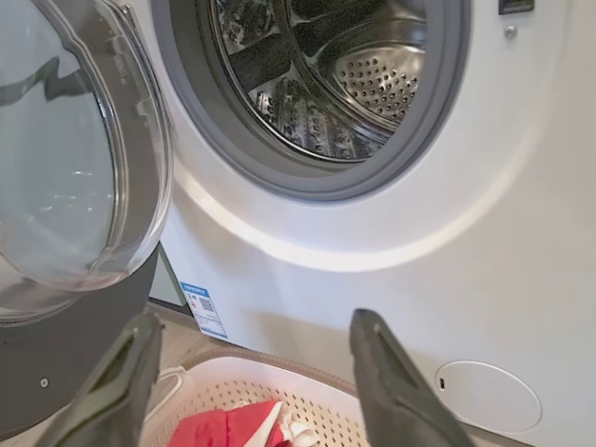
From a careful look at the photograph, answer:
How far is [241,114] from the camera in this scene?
588 millimetres

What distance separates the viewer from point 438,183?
0.438 metres

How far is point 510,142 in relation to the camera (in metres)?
0.381

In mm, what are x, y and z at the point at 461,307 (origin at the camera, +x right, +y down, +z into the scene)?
(162, 85, 476)

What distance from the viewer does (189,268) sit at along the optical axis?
730 mm

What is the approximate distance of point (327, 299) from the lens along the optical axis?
581mm

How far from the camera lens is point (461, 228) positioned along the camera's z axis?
16.98 inches

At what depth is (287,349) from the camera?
69.5 cm

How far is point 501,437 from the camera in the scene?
1.877 feet

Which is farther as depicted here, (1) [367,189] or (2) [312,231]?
(2) [312,231]

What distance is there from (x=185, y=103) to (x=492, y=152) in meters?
0.342

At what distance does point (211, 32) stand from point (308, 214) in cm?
24.9

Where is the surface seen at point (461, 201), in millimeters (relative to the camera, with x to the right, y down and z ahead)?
(144, -18, 430)

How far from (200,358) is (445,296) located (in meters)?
0.307

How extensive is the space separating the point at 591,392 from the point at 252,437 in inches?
13.48

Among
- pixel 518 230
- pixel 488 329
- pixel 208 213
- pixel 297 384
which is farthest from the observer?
pixel 208 213

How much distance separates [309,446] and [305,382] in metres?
0.093

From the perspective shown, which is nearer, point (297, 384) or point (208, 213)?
point (297, 384)

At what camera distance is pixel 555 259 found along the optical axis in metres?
0.399

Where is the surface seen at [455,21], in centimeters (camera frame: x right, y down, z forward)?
(11.4, -14.7, 36.0)

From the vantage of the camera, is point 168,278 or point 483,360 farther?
point 168,278

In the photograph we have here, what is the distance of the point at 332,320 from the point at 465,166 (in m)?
0.272

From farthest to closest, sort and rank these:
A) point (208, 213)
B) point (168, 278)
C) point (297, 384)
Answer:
point (168, 278)
point (208, 213)
point (297, 384)
